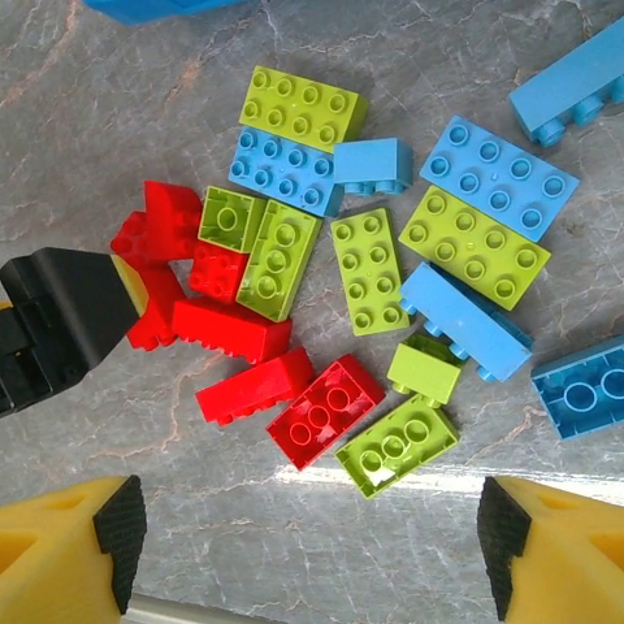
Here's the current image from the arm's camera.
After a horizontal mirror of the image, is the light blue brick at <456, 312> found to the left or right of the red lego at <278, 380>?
left
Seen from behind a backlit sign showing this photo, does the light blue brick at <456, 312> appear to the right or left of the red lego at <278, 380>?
left
